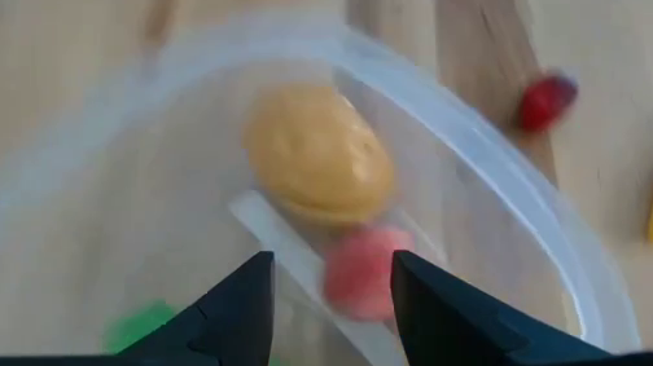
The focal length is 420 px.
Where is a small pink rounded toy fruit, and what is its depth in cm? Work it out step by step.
Location: (358, 260)
Opposite edges: (350, 317), (376, 228)
Apparent span = √((376 - 350)² + (317 - 228)²) = 93 px
Physical span ≈ 3.3 cm
Depth = focal length × physical span / apparent span = 420 × 3.3 / 93 = 14.9 cm
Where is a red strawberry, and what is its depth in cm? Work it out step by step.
Location: (551, 93)
Opposite edges: (528, 89), (561, 115)
Apparent span = √((561 - 528)² + (115 - 89)²) = 42 px
Physical span ≈ 1.6 cm
Depth = focal length × physical span / apparent span = 420 × 1.6 / 42 = 16.0 cm
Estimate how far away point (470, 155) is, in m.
0.168
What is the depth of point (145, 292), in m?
0.158
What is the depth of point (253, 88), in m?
0.190
